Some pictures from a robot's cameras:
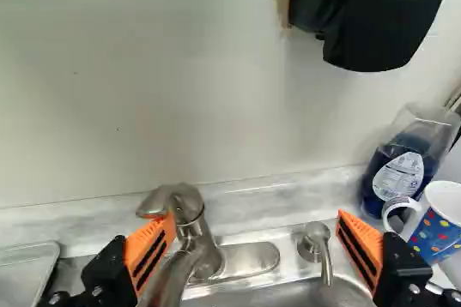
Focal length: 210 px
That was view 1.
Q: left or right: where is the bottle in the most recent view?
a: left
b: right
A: b: right
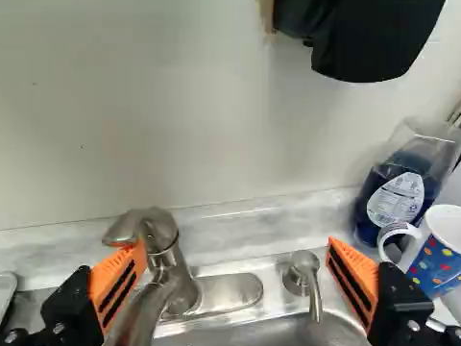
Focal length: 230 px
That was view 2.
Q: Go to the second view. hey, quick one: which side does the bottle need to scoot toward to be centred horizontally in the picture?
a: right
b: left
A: b: left
